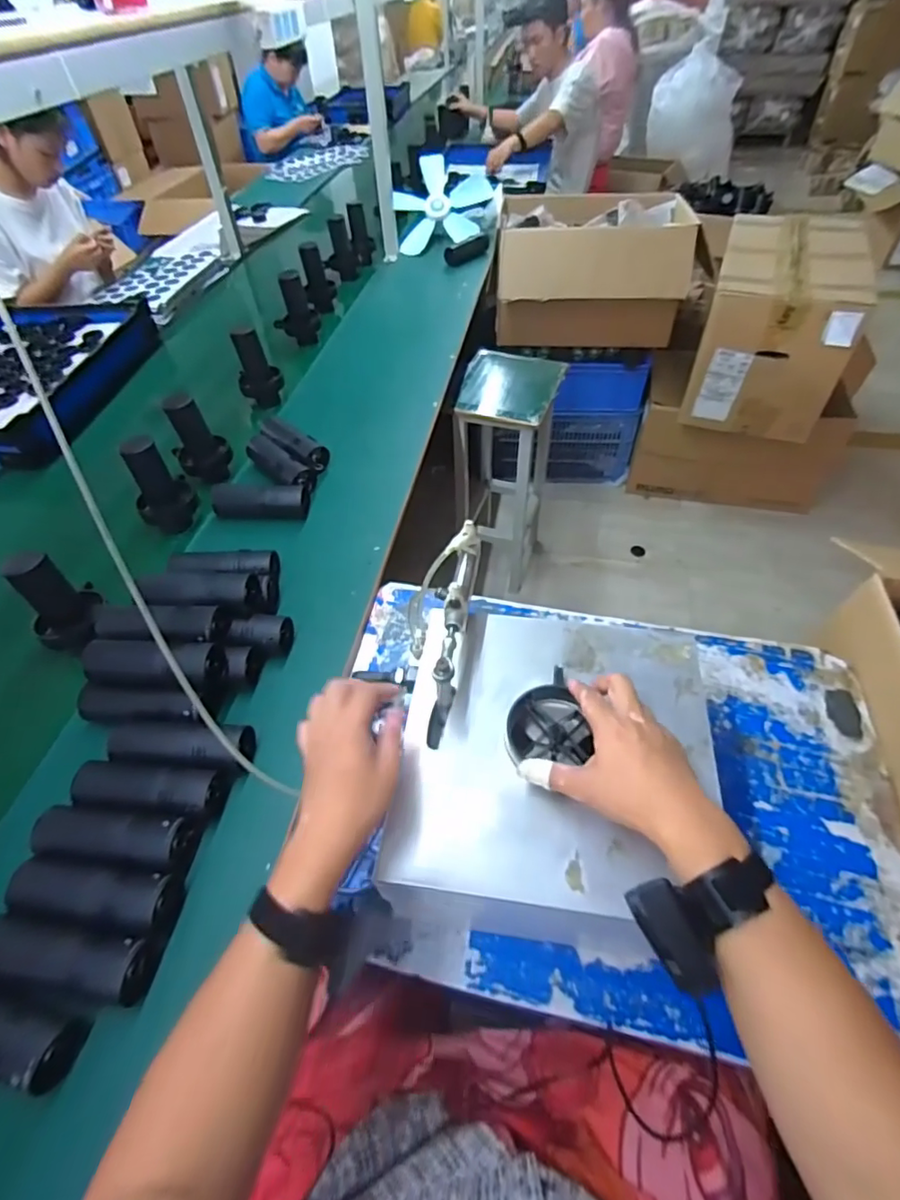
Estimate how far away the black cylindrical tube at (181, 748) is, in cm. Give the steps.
Opposite edges: (107, 744), (256, 750)
Actual size ≈ 18.2 cm
Apparent size = √((256 - 107)² + (750 - 744)²) = 149 px
Focal length ≈ 550 px
Depth = focal length · actual size / apparent size = 550 · 18.2 / 149 = 67.2 cm
